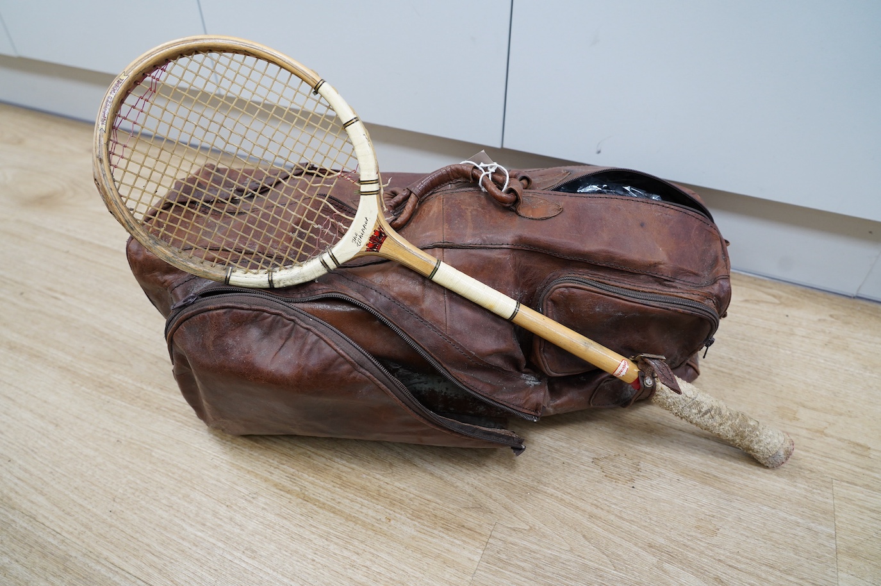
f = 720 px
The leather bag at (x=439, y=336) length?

50.7 centimeters

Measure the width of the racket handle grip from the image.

2.9 centimeters

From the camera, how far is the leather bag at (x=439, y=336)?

63.0 centimeters

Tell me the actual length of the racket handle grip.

13.6 centimeters

